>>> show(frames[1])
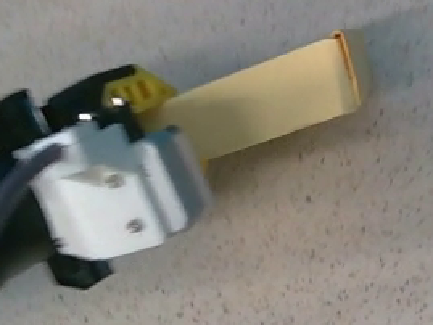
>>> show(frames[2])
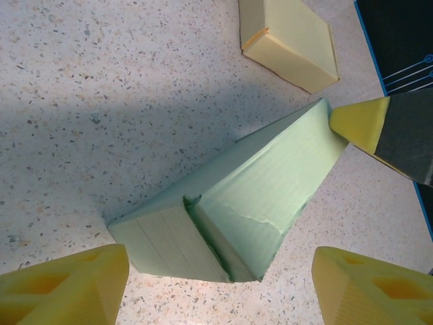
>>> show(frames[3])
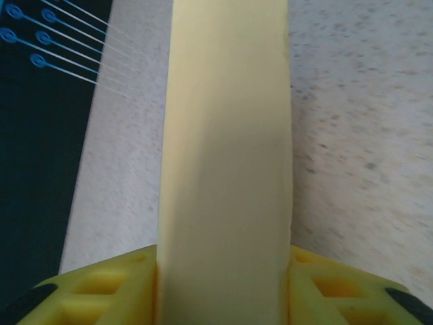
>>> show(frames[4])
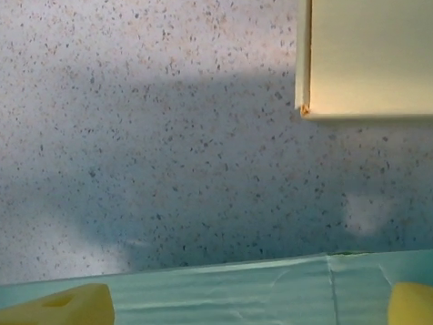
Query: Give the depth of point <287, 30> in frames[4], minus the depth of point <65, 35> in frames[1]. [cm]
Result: -37.5
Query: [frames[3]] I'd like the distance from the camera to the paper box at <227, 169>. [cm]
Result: 7.6
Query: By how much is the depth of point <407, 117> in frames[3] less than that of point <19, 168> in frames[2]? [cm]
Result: 2.8
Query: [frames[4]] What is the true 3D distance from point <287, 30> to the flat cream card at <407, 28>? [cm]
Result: 7.8
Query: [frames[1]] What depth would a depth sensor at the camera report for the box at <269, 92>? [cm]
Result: 33.1
